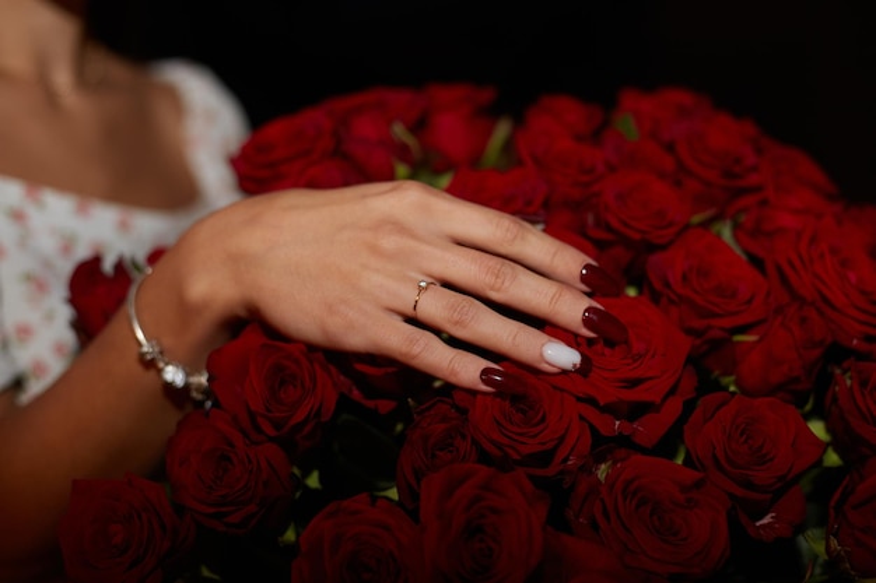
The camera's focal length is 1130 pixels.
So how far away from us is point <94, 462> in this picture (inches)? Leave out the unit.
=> 20.6
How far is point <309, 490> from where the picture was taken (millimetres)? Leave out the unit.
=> 456
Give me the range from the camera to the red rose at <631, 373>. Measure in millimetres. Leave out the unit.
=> 429
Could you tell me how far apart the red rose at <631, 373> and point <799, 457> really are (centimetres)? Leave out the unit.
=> 7.2
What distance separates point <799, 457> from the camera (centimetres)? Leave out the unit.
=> 43.0
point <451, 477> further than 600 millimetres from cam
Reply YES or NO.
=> NO
